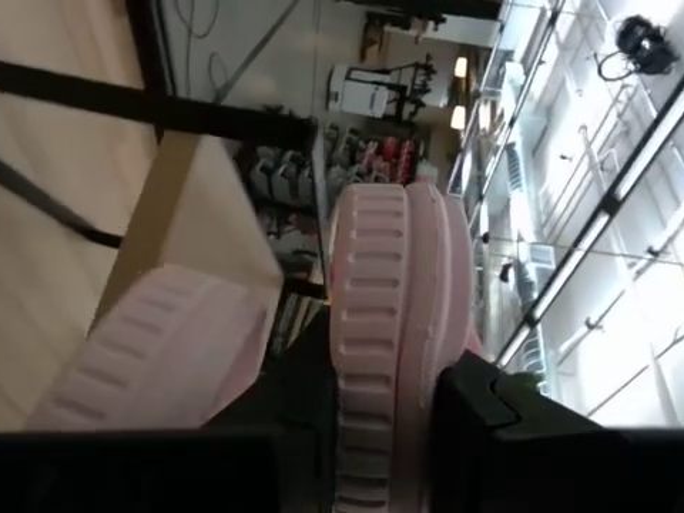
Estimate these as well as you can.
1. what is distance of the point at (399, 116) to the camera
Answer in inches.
224.1
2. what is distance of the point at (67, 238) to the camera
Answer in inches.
12.1
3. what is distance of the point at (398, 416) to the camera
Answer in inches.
3.1
